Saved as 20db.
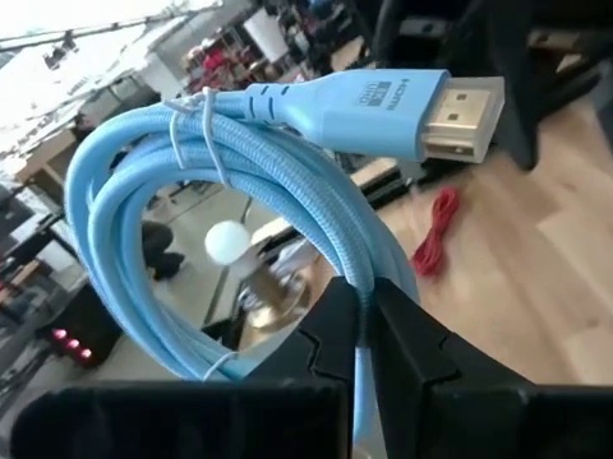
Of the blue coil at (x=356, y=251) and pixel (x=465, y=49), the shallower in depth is the blue coil at (x=356, y=251).
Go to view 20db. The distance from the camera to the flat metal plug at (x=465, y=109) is 3 in.
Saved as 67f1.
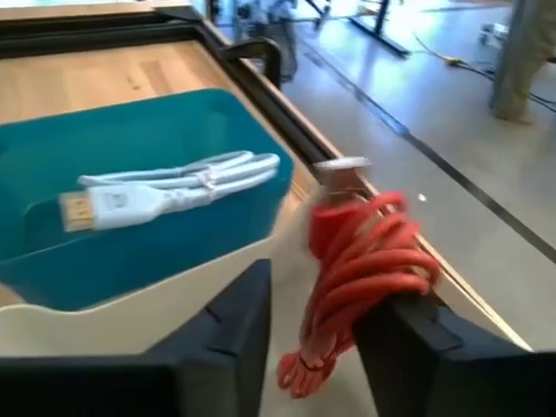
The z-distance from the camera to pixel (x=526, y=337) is 48 in.
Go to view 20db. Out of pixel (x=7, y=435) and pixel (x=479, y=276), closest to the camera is pixel (x=479, y=276).
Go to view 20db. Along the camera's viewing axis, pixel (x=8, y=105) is 181 in out.
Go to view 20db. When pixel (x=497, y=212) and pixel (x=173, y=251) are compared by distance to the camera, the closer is pixel (x=497, y=212).
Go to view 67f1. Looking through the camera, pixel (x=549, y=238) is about 61 in away.
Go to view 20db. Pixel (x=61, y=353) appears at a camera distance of 127 in.
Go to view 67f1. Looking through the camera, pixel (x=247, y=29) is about 84 in away.
